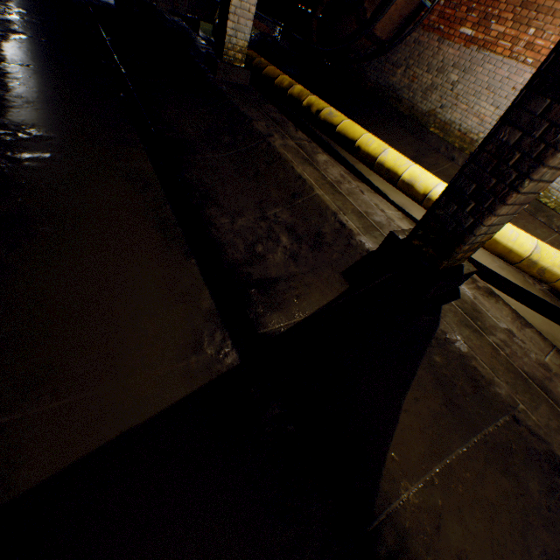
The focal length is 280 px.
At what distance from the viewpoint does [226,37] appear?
15.1 ft

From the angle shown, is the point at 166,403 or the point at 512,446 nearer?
the point at 166,403

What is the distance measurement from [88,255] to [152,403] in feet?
4.29

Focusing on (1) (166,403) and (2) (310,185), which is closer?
(1) (166,403)

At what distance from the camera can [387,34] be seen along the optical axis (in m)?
6.59

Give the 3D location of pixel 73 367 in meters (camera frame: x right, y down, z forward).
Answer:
(-1.21, 0.51, 1.64)

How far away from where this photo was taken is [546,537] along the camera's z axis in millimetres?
1556

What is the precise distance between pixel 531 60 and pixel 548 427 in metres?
6.74

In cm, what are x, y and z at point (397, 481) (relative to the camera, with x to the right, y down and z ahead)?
(69, 118, 164)

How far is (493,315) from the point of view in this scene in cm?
257

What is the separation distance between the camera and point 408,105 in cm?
725

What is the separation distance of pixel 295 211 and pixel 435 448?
7.71 ft

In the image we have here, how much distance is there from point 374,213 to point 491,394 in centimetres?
205

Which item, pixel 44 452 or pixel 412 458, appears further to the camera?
pixel 412 458

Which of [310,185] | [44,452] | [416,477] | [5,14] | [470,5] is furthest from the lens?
[470,5]

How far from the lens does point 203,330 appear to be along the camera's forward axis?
207cm

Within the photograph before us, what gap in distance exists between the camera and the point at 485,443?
181cm

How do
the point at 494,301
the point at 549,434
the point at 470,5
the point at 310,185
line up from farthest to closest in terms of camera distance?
the point at 470,5, the point at 494,301, the point at 310,185, the point at 549,434

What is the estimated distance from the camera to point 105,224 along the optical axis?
2453mm

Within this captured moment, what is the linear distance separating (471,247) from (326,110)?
12.7ft

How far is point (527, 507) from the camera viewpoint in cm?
163

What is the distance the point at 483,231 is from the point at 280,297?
163 centimetres

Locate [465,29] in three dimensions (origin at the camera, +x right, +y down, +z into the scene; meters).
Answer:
(3.95, -5.35, 5.97)
